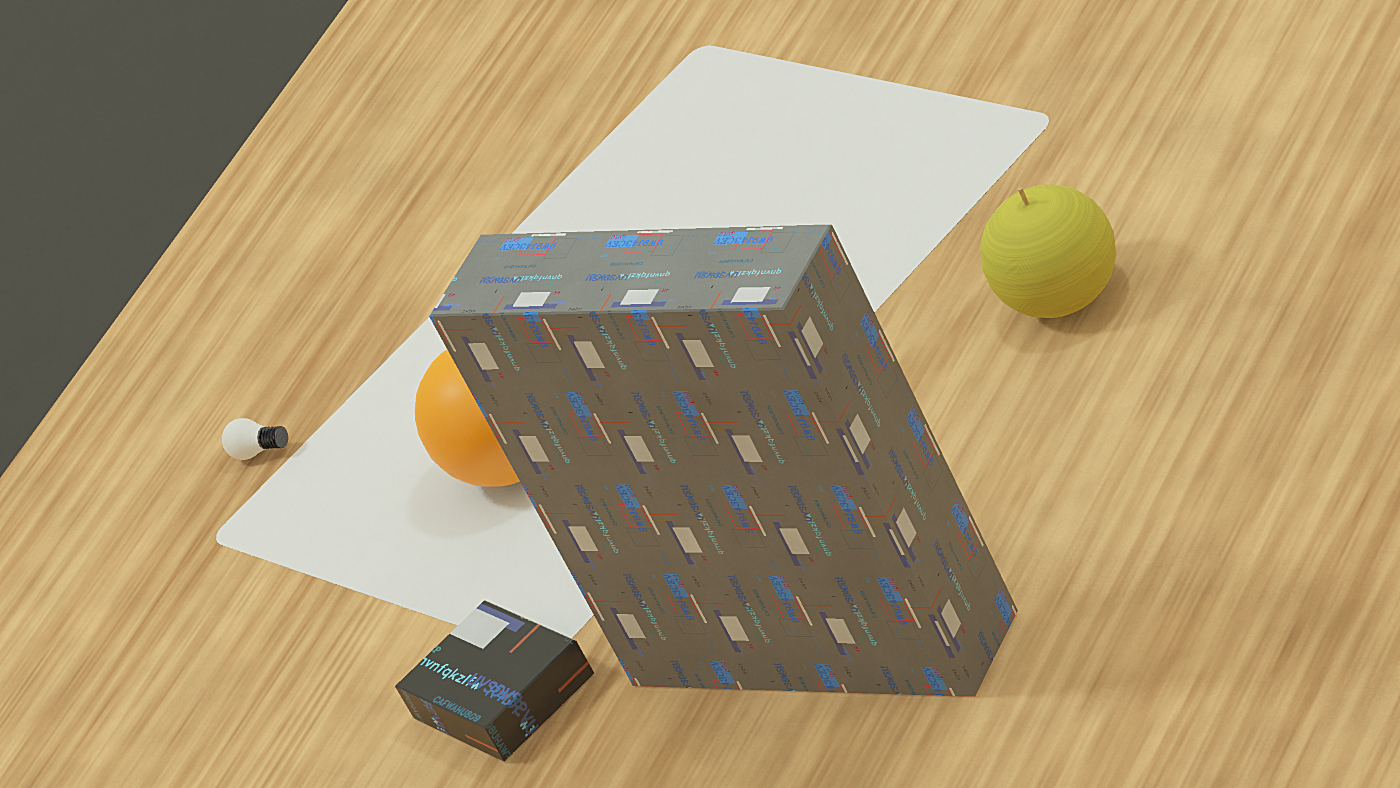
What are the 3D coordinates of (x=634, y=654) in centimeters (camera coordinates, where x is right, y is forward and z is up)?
(-3.1, 230.3, -12.2)

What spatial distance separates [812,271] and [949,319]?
348 mm

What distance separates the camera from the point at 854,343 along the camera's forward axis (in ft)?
7.002

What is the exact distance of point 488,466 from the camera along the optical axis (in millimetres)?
2445

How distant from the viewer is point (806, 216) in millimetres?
2560

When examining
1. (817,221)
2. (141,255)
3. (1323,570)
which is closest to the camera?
(1323,570)

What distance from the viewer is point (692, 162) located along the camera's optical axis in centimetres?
264.0

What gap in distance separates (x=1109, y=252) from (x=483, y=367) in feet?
1.168

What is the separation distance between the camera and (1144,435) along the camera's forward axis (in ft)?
7.598

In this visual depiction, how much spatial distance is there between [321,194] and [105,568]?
29.9cm

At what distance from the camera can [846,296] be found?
2129 mm

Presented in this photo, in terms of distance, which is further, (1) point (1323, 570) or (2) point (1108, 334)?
(2) point (1108, 334)

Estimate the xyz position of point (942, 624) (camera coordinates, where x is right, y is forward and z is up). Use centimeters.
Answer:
(10.9, 219.6, -10.3)

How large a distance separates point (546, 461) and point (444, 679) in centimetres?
16.6

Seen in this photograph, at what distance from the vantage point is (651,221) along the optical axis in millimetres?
2613

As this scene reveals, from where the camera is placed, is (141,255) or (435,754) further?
(141,255)

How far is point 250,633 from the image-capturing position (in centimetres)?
247.4
